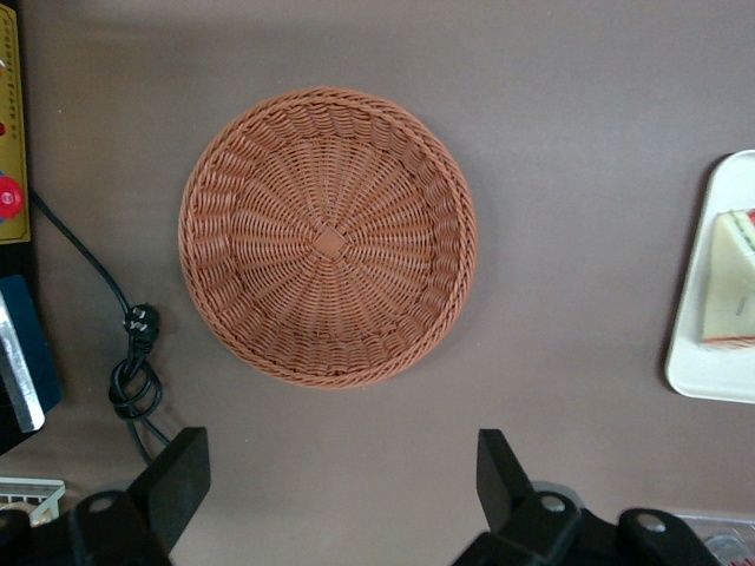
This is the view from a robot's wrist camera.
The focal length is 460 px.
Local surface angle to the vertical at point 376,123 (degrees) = 31
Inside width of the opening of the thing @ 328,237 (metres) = 0.274
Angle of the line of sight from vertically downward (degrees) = 11
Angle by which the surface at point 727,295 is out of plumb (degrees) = 62
